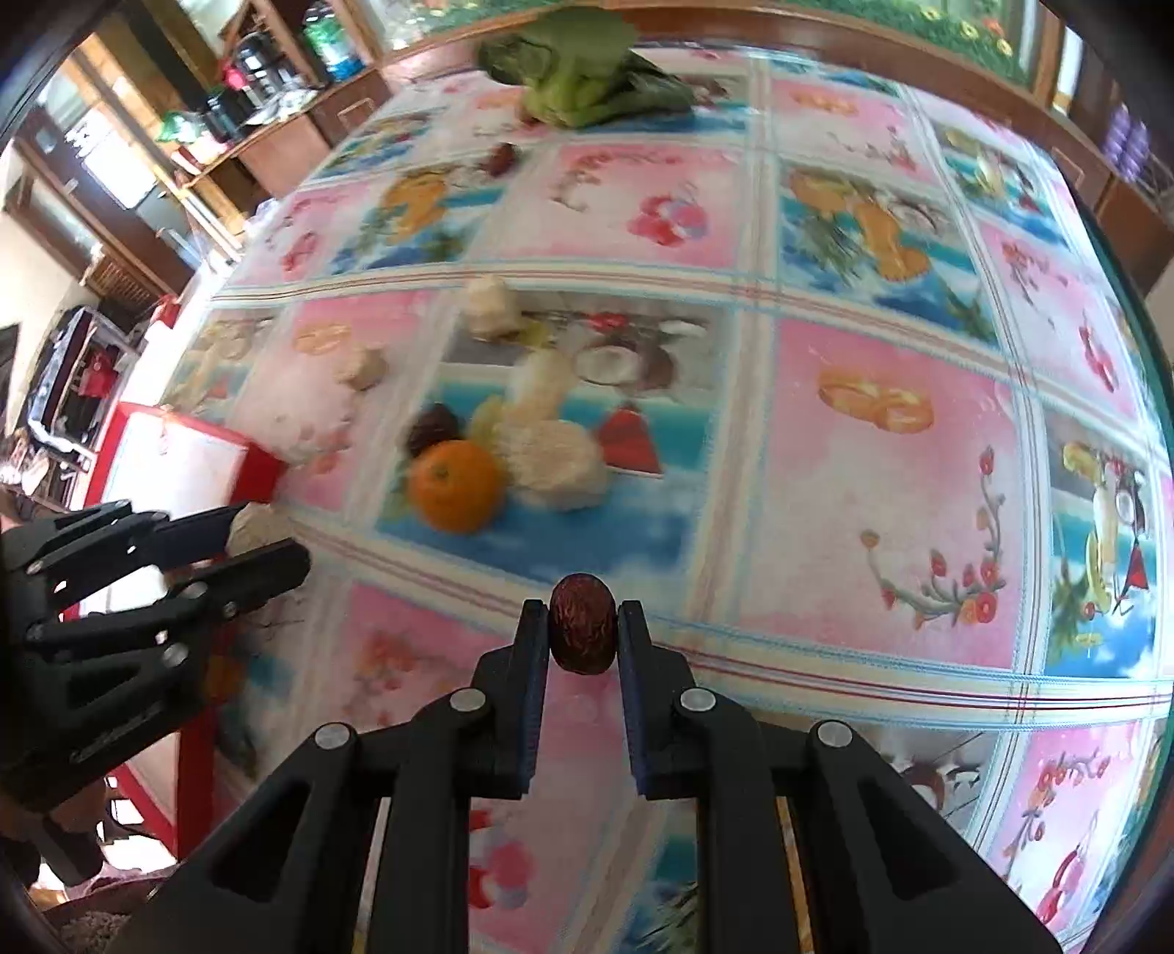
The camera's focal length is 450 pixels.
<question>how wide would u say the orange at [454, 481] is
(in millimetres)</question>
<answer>Around 32 mm across.</answer>
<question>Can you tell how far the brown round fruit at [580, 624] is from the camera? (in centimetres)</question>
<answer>Somewhere near 11.2 cm.</answer>
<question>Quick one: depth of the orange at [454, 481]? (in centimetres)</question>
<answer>Estimated at 14.4 cm.</answer>
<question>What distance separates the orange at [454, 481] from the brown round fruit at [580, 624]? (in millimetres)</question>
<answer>Best guess: 64 mm.</answer>
